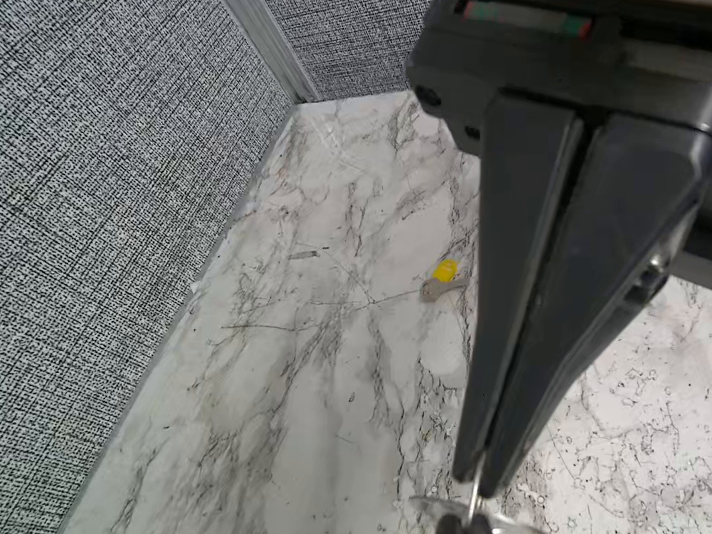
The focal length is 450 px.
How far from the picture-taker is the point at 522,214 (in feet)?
0.287

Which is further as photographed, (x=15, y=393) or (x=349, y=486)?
(x=15, y=393)

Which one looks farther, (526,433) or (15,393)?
(15,393)

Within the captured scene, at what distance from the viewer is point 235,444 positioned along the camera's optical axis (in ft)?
1.580

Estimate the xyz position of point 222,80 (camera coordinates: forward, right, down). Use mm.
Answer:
(742, -185, -258)

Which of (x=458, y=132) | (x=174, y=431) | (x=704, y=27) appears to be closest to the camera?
(x=704, y=27)

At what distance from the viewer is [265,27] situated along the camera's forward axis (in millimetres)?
777

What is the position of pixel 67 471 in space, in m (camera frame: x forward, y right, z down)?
(0.572, -0.304, 0.212)

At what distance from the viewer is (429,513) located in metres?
0.351

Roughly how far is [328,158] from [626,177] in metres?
0.626

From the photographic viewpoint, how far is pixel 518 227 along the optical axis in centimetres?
8.8

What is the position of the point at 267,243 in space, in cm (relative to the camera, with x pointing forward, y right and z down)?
(63.8, -10.7, -2.7)

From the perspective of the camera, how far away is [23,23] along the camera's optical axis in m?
0.555

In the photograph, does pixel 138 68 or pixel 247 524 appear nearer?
pixel 247 524

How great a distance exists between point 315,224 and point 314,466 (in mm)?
291

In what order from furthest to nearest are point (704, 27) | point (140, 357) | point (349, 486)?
point (140, 357)
point (349, 486)
point (704, 27)

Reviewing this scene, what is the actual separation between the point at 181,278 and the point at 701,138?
26.73 inches

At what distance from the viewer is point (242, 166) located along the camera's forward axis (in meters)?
0.768

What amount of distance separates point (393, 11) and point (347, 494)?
61.3 cm

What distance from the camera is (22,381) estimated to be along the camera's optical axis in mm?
549

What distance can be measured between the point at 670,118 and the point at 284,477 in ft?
1.424

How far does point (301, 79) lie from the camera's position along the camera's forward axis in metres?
0.837

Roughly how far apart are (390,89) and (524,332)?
76.9 centimetres
